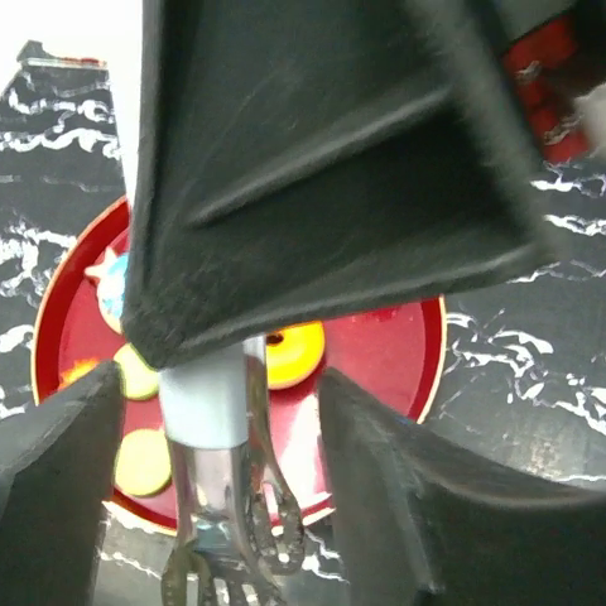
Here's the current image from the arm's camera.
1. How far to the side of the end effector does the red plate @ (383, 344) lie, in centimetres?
Close to 11.4 cm to the right.
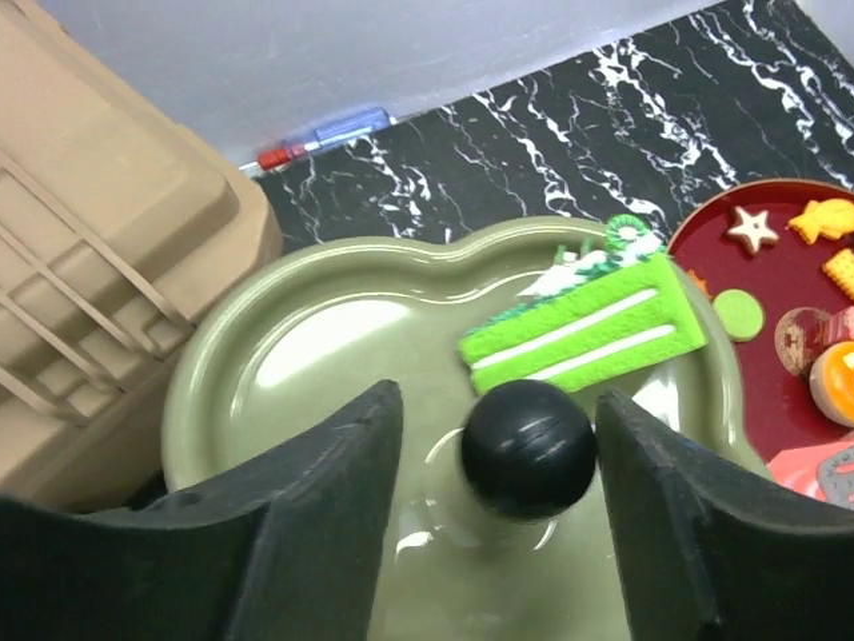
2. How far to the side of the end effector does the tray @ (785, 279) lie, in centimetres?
Close to 24.8 cm to the right.
